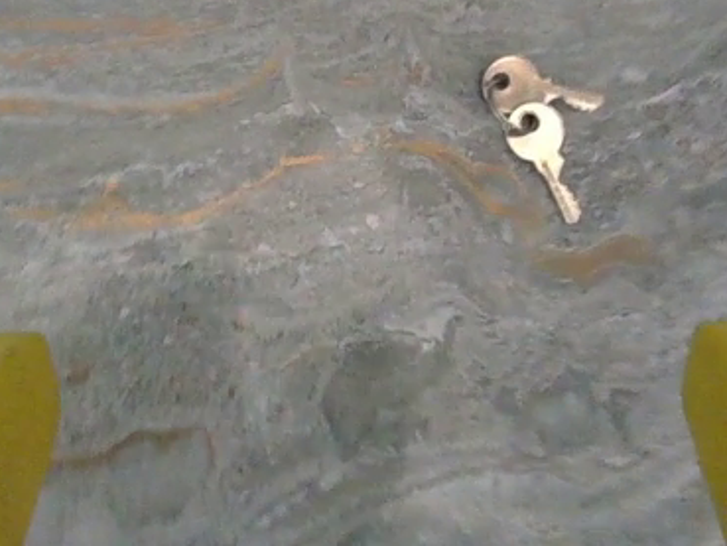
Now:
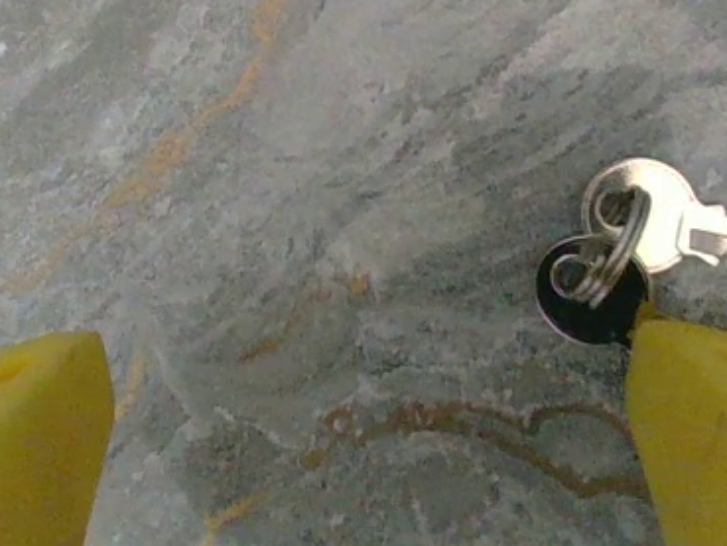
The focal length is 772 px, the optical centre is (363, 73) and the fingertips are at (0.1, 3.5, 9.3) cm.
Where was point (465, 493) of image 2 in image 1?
[433, 193]
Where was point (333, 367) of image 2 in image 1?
[385, 107]
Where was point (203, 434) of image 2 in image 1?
[298, 113]
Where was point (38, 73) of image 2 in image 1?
out of view
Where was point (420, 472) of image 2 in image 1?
[413, 175]
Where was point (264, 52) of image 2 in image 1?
out of view
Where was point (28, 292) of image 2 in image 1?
out of view
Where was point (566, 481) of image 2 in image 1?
[484, 203]
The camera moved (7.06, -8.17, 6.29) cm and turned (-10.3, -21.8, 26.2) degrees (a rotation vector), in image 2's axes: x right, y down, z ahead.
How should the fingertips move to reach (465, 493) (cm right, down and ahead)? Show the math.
Match in image 1: (433, 193)
Lens distortion: small
Corrected for the turn = (433, 193) rotated by (10.3, 21.8, -26.2) degrees = (764, -58)
Disparity in y = -58 - 493 = -551 px
Pixels from centre = -58 - 73 = -131 px
Depth = (focal length * move down - pixels from centre * move ahead) / disparity = (772 * (-8.17) - (-131) * 6.29) / (-551) = (-6307.24 - (-823.99)) / (-551) = -5483.25 / (-551) = 10.0 cm
Right of the camera = (x - centre x) * depth / focal length = (465 - 363) * 10.0 / 772 = 1.3 cm
Down from the camera = (y - centre y) * depth / focal length = (493 - 73) * 10.0 / 772 = 5.4 cm
From the fingertips = (right, down, depth) - fingertips = (1.3, 5.4, 10.0) - (0.1, 3.5, 9.3) = (1.2, 1.9, 0.7) cm
Would closing now pinch that exact spot? no
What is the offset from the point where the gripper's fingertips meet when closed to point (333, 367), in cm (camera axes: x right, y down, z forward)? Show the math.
Match in image 1: (385, 107)
Lens distortion: small
Corrected for the turn = (385, 107) rotated by (10.3, 21.8, -26.2) degrees = (670, -119)
Disparity in y = -119 - 367 = -486 px
Pixels from centre = -119 - 73 = -192 px
Depth = (focal length * move down - pixels from centre * move ahead) / disparity = (772 * (-8.17) - (-192) * 6.29) / (-486) = (-6307.24 - (-1207.68)) / (-486) = -5099.56 / (-486) = 10.5 cm
Right of the camera = (x - centre x) * depth / focal length = (333 - 363) * 10.5 / 772 = -0.4 cm
Down from the camera = (y - centre y) * depth / focal length = (367 - 73) * 10.5 / 772 = 4.0 cm
From the fingertips = (right, down, depth) - fingertips = (-0.4, 4.0, 10.5) - (0.1, 3.5, 9.3) = (-0.5, 0.5, 1.2) cm
Would closing now pinch that exact spot? maybe
